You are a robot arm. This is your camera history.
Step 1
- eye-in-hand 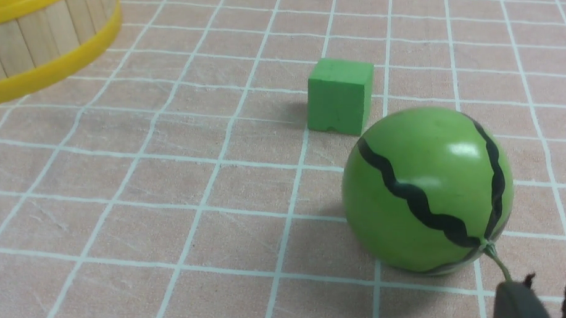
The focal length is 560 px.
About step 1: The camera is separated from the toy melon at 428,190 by 219 mm.
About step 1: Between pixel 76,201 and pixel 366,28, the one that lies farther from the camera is pixel 366,28.
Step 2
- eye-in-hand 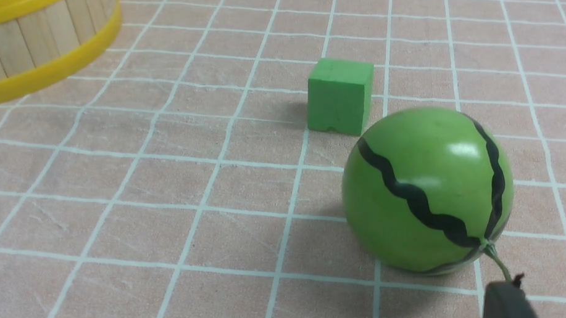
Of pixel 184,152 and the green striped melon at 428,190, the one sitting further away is pixel 184,152.
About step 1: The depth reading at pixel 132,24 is 480 mm.
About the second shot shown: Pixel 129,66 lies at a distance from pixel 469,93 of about 247 mm.
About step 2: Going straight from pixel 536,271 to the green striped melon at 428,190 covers 91 mm.
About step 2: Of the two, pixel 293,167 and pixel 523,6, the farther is pixel 523,6.
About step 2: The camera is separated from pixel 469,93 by 384 mm.
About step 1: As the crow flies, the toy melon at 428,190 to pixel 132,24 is 341 mm.
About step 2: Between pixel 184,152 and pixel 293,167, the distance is 69 mm.
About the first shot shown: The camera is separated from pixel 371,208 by 234 mm.
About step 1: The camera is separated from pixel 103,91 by 404 mm.
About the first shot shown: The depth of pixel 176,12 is 496 mm.
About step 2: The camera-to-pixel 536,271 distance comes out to 264 mm.
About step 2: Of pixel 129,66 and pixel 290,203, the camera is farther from pixel 129,66.
